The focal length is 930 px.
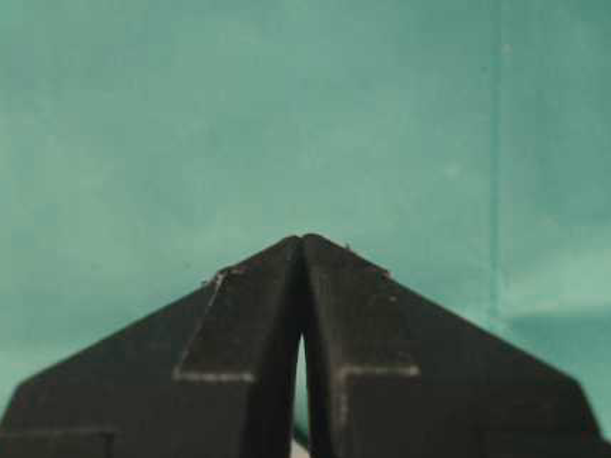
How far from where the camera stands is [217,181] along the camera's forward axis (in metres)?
0.379

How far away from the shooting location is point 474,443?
7.5cm

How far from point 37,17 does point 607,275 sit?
0.868 ft

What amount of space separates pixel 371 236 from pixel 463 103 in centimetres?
6.8

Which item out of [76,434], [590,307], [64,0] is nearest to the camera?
[76,434]

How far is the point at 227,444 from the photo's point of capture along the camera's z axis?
0.074m

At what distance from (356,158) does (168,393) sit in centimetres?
30.9

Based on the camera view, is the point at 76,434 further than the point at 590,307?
No

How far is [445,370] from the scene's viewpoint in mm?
86

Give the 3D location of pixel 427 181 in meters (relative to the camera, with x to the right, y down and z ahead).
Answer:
(0.052, -0.020, 0.391)

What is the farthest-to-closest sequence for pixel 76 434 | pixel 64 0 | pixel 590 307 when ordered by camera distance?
pixel 590 307 → pixel 64 0 → pixel 76 434

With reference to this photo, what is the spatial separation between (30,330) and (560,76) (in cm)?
24.5

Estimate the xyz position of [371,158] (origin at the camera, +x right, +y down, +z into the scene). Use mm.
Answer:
(27, -29, 385)

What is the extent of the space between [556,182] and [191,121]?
15.8 cm

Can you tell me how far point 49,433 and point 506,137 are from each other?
337mm

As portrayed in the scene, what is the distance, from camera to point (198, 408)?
0.078m

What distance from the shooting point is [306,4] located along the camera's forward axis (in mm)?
364

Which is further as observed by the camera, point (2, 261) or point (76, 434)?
point (2, 261)

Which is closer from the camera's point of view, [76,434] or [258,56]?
[76,434]

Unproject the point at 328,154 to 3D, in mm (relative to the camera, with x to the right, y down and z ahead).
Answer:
(9, -31, 382)

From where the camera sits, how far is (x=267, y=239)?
388mm

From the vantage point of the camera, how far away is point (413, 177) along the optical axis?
1.279 ft

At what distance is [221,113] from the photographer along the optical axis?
14.62 inches
